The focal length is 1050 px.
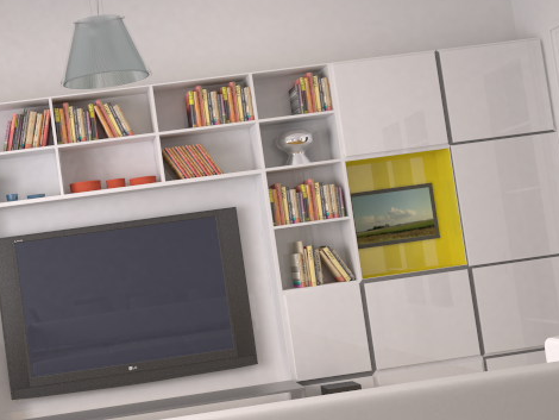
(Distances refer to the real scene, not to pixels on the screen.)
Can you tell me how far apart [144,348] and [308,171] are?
5.43 ft

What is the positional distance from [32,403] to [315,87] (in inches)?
112

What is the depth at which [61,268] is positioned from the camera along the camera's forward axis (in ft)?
22.7

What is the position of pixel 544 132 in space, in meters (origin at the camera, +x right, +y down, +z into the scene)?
(1.78, -0.53, 7.38)

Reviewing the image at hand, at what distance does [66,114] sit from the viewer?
6.86 m

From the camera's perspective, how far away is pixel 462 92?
727cm

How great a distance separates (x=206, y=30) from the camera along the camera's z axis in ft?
24.2

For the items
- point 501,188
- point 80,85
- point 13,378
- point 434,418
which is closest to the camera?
point 434,418

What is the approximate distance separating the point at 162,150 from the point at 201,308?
1096mm

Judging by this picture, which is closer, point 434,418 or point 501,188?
point 434,418

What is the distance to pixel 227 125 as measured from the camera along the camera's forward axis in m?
6.98

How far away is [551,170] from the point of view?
736cm

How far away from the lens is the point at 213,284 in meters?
7.11

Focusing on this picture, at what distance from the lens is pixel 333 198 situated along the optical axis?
7.12 m

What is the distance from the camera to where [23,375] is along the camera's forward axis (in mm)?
6835

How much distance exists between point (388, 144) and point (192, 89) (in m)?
1.38

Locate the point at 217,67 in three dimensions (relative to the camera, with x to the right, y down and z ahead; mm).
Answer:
(-438, -999, 7369)

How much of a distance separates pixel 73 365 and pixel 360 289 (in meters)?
1.97

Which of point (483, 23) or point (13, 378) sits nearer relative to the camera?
point (13, 378)

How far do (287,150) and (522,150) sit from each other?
1.59 meters

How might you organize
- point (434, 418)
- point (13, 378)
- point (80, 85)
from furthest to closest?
point (13, 378), point (80, 85), point (434, 418)

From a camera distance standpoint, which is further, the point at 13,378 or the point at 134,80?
the point at 13,378

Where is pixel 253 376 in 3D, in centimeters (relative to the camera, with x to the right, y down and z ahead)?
(-18, 113, 720)
